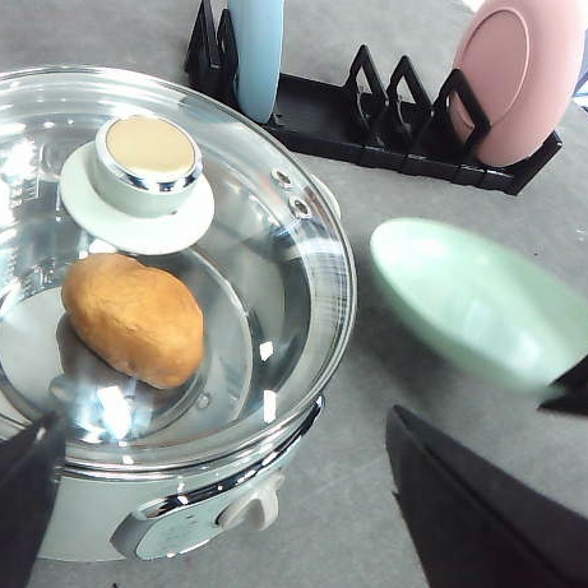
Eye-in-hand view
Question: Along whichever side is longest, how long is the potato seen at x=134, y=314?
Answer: 3.5 inches

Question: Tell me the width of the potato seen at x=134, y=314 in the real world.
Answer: 2.4 inches

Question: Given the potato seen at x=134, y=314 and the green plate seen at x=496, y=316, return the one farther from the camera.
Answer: The green plate

